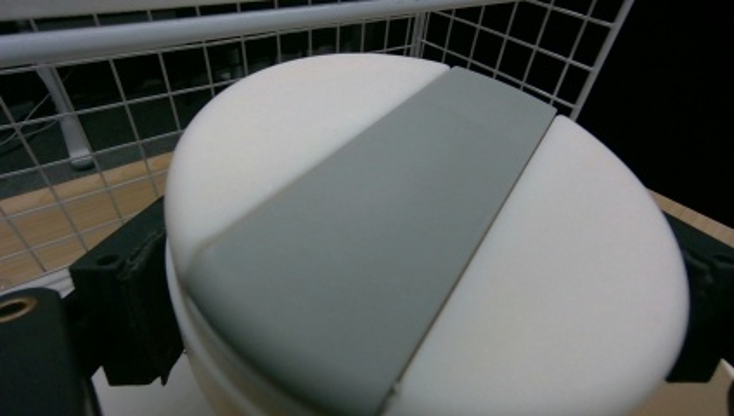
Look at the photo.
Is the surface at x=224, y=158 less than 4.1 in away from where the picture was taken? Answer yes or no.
yes

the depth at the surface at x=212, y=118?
Close to 3.0 in.

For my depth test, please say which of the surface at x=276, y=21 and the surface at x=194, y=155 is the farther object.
The surface at x=276, y=21 is the more distant one.

